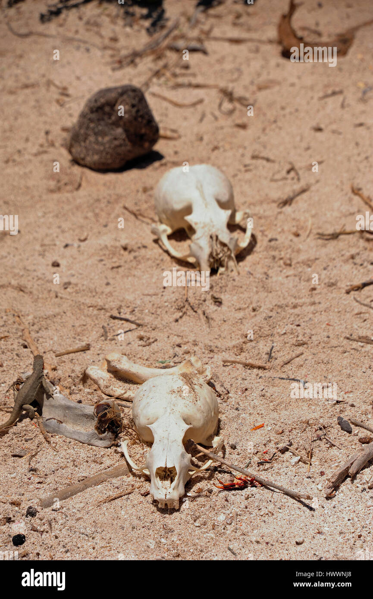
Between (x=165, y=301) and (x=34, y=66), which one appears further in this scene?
(x=34, y=66)

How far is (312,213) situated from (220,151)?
1842 mm

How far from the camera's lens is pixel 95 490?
2889 mm

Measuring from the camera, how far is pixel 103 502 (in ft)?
9.27

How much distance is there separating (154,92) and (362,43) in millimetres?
3603

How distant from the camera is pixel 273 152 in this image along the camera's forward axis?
668cm

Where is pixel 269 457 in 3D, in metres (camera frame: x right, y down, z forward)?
(0.51, 0.98, 3.08)

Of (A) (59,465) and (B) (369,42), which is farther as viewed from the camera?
(B) (369,42)

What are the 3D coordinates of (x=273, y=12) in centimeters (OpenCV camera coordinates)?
(169, -560, 966)

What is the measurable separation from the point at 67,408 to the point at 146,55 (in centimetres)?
761

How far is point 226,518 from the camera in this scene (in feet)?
8.97

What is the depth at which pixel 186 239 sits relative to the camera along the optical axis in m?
5.43

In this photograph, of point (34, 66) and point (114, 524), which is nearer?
point (114, 524)

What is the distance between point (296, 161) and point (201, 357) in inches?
146

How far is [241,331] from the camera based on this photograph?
4121 millimetres

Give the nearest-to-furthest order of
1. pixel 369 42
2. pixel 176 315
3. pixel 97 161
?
pixel 176 315
pixel 97 161
pixel 369 42

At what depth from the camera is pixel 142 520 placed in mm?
2723

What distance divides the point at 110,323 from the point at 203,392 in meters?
1.47

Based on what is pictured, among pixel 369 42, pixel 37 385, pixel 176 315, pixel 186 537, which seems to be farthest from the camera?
pixel 369 42

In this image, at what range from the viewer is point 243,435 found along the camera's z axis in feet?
10.6

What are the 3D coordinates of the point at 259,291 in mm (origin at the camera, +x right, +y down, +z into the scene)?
(669, -69, 4543)

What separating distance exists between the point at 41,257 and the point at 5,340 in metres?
1.42

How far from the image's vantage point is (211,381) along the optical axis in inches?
141
